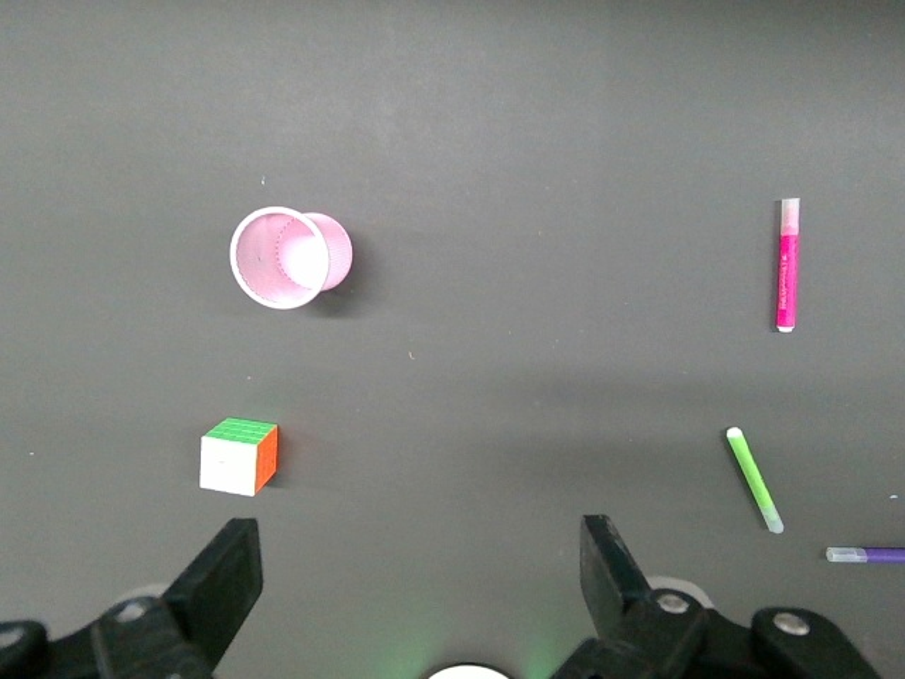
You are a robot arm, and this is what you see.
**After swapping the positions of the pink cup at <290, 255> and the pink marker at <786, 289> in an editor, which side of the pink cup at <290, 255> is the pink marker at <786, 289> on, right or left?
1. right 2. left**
2

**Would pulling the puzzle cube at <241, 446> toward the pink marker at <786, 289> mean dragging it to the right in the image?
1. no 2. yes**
2

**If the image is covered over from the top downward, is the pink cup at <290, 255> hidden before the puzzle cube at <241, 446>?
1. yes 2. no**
1

